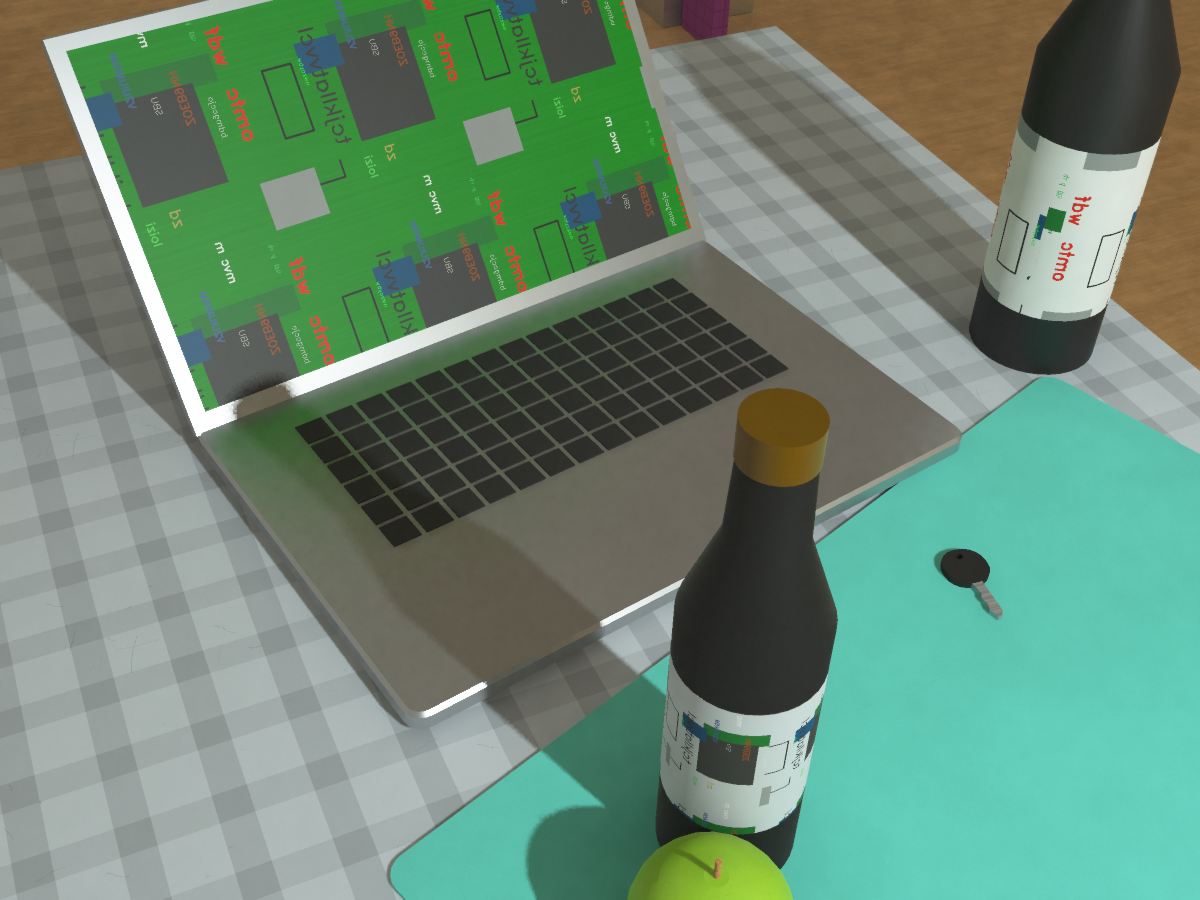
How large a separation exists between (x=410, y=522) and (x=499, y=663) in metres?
0.10

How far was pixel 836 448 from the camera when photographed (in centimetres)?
78.8

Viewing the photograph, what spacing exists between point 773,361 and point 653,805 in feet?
1.02

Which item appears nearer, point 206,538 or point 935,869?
point 935,869

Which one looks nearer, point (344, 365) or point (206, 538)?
point (206, 538)

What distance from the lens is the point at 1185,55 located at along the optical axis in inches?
125.18

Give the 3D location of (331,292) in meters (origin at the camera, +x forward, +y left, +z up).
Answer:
(0.817, 0.153, 0.090)

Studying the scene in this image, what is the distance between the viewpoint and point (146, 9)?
3.22 meters

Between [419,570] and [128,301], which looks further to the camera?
[128,301]

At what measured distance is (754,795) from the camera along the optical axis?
0.55 m

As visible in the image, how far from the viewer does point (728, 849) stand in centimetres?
54.1

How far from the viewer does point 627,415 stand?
804 millimetres

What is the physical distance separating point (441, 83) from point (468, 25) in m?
0.04

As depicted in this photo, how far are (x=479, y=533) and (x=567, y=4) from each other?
356 mm

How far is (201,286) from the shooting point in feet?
2.56

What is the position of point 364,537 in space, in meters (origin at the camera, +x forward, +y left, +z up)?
(0.726, 0.120, -0.044)

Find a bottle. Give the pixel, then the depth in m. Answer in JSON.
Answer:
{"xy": [752, 641], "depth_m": 0.499}

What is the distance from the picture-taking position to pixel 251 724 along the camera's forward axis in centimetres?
65.4
